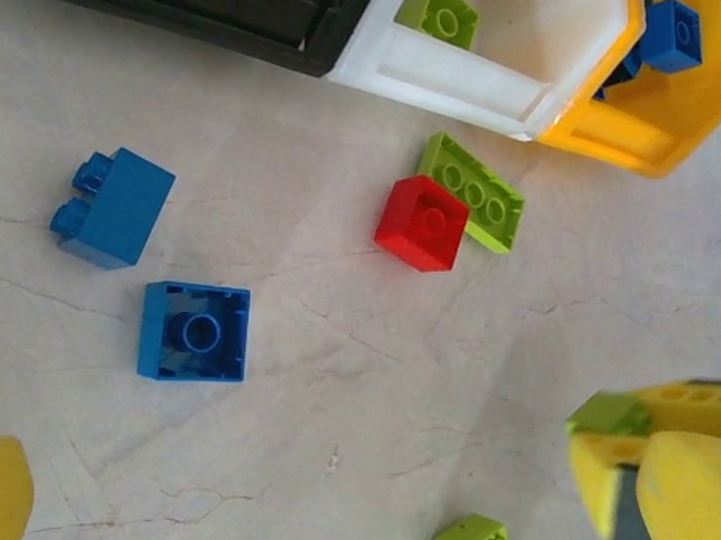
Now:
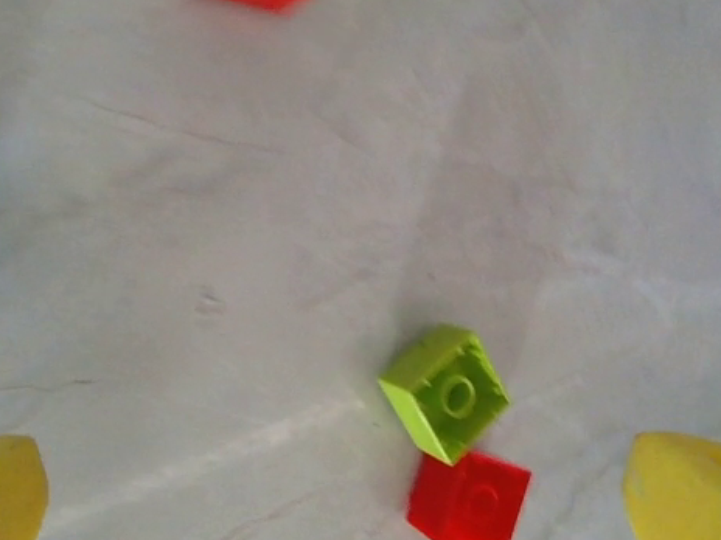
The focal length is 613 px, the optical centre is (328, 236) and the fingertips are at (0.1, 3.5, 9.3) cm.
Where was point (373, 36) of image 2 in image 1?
[466, 295]
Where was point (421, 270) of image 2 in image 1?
[465, 468]
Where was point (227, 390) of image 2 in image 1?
[329, 528]
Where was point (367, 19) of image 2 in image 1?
[465, 283]
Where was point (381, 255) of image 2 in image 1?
[443, 450]
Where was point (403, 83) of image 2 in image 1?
[477, 329]
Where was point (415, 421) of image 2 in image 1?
out of view
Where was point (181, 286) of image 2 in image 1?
[319, 441]
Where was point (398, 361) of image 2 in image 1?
[439, 535]
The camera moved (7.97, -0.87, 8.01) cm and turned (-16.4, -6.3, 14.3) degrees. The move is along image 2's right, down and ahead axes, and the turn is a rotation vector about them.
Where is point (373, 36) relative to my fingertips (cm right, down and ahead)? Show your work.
Match in image 1: (466, 295)
Lens distortion: small
Corrected for the turn = (466, 295) rotated by (16.4, 6.3, -14.3) degrees = (531, 71)
Shift in x = 531 - 373 = 158 px
Pixels from centre = 531 - 328 = 203 px
Depth = (focal length * move right - pixels from centre * move ahead) / shift = (613 * 7.97 - 203 * 8.01) / 158 = (4885.61 - 1626.03) / 158 = 3259.58 / 158 = 20.6 cm
Right of the camera = (x - centre x) * depth / focal length = (373 - 328) * 20.6 / 613 = 1.5 cm
Down from the camera = (y - centre y) * depth / focal length = (36 - 236) * 20.6 / 613 = -6.7 cm
Offset = (right, down, depth) - fingertips = (1.5, -6.7, 20.6) - (0.1, 3.5, 9.3) = (1.4, -10.2, 11.3) cm
Between the fingers? no
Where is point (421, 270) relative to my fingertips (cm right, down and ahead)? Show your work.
Match in image 1: (465, 468)
Lens distortion: small
Corrected for the turn = (465, 468) rotated by (16.4, 6.3, -14.3) degrees = (559, 241)
Shift in x = 559 - 421 = 138 px
Pixels from centre = 559 - 328 = 231 px
Depth = (focal length * move right - pixels from centre * move ahead) / shift = (613 * 7.97 - 231 * 8.01) / 138 = (4885.61 - 1850.31) / 138 = 3035.3 / 138 = 22.0 cm
Right of the camera = (x - centre x) * depth / focal length = (421 - 328) * 22.0 / 613 = 3.3 cm
Down from the camera = (y - centre y) * depth / focal length = (270 - 236) * 22.0 / 613 = 1.2 cm
Offset = (right, down, depth) - fingertips = (3.3, 1.2, 22.0) - (0.1, 3.5, 9.3) = (3.2, -2.3, 12.7) cm
Between the fingers? no
